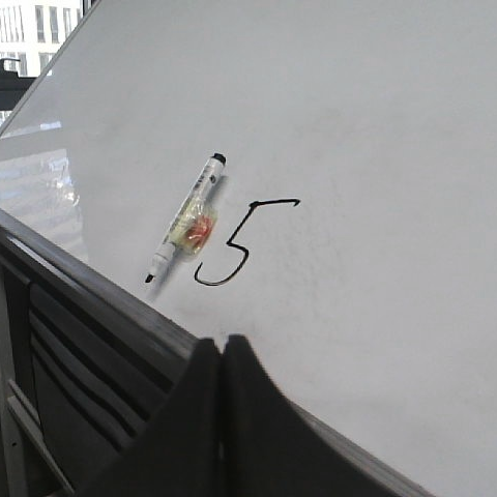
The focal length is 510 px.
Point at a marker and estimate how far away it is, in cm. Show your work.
Pixel: (189, 230)
Endpoints: (176, 214), (210, 233)
Apparent size = sqrt((210 - 176)^2 + (233 - 214)^2) = 39 px
True size: about 3.5 cm
Depth = focal length * true size / apparent size = 510 * 3.5 / 39 = 45.8 cm
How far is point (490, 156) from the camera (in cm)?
33.0
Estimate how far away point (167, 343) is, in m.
0.407
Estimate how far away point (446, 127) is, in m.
0.359
